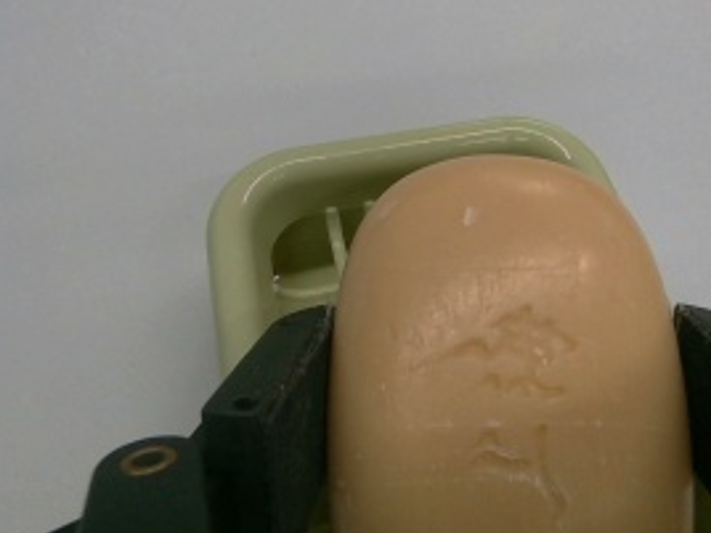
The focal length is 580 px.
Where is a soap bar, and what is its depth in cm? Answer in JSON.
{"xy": [510, 475], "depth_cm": 7.3}
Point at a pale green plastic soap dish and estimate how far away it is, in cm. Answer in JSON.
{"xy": [295, 200], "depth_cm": 12.0}
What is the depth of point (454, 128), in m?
0.12
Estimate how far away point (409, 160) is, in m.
0.12
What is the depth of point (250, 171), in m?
0.12
